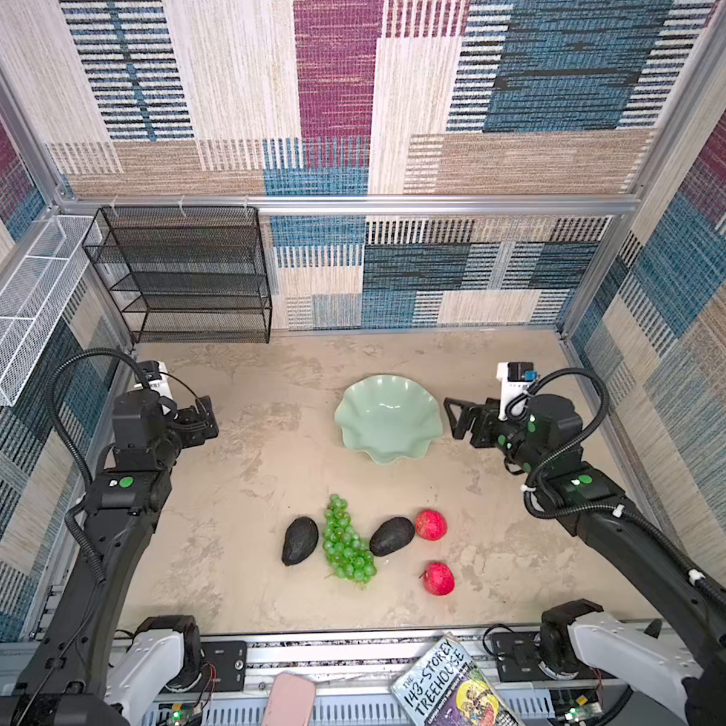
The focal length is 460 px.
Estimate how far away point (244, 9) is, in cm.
71.4
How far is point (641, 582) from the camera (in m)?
0.50
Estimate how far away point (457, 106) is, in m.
0.83
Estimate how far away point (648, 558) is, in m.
0.49
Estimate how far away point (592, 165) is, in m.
0.93
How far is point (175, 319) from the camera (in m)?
1.22
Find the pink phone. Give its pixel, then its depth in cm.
(292, 699), 70.1 cm
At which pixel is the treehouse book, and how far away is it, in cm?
(445, 686), 70.9 cm
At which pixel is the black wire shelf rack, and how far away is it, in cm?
(176, 274), 112.5 cm
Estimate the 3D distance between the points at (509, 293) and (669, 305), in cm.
36.3
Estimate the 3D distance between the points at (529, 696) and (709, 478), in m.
0.49
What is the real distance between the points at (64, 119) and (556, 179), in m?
0.97
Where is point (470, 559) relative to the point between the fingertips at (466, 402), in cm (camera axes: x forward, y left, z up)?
3.9, -1.9, -29.7
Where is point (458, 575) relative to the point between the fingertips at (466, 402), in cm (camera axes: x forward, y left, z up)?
1.7, 0.9, -31.6
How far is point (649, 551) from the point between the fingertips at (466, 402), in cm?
36.6
